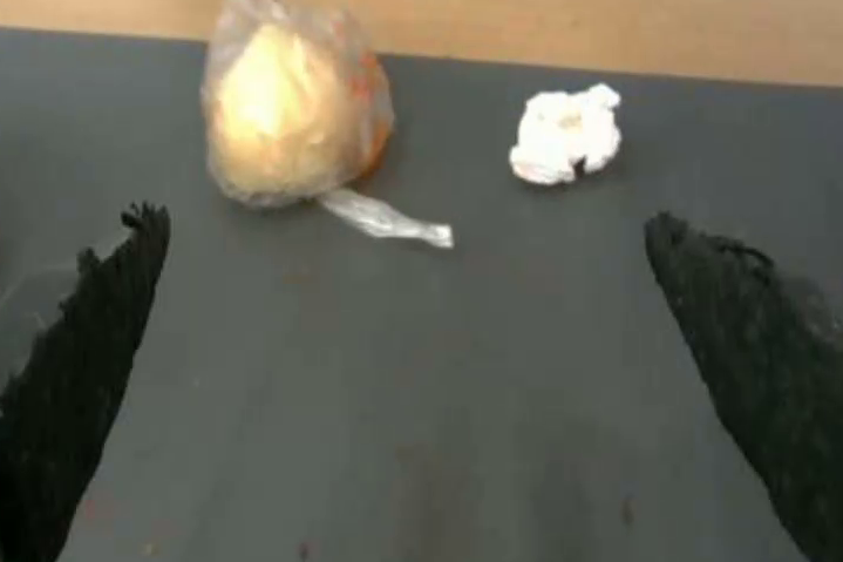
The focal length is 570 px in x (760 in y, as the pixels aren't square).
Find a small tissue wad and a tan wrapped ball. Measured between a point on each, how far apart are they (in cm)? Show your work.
Small tissue wad: at (568, 134), depth ~ 28.6 cm
Tan wrapped ball: at (297, 99), depth ~ 27.4 cm
Difference across the image ~ 13.5 cm
Depth difference = 28.6 - 27.4 = 1.2 cm
Distance = sqrt(difference across the image**2 + depth difference**2) = sqrt(13.5**2 + 1.2**2) = 13.6 cm
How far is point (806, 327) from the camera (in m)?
0.08
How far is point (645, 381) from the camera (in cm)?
21.5
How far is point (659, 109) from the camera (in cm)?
32.0
